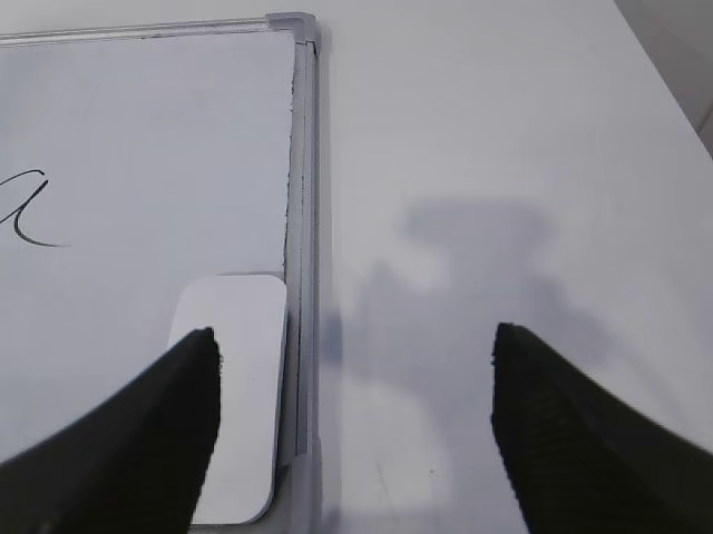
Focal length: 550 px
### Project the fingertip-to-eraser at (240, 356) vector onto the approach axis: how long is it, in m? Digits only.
0.137

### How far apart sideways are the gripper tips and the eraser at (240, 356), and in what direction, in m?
left: 0.057

